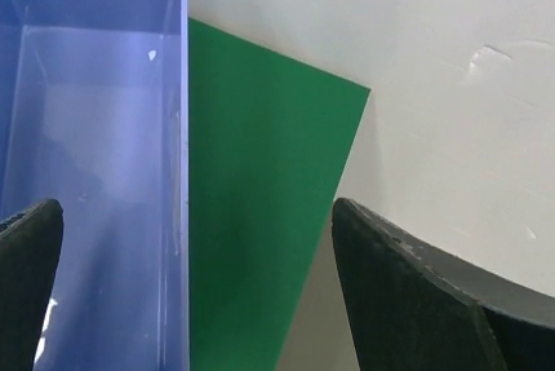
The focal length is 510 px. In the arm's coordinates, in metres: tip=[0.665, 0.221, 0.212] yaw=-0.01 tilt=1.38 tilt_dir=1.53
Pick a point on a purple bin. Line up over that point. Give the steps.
Purple bin: pixel (82, 153)
Spot straight below the gripper: (168, 271)
Gap right in the picture ≈ -0.040 m
Gap up in the picture ≈ 0.048 m
Picture right, in the arm's axes = (cos(yaw), sin(yaw)) = (cos(-0.01), sin(-0.01)) = (1.000, -0.010)
Picture up, in the arm's axes = (-sin(yaw), cos(yaw)) = (0.010, 1.000)
Move = gap right × picture right + gap up × picture up = -0.040 × (1.000, -0.010) + 0.048 × (0.010, 1.000) = (-0.040, 0.048) m
Goal = tip + move = (0.665, 0.221) + (-0.040, 0.048) = (0.625, 0.269) m
Length of the move = √((-0.040)² + 0.048²) = 0.062 m
Already lined up (within 0.02 m)? 0.062 ≥ 0.02, so no
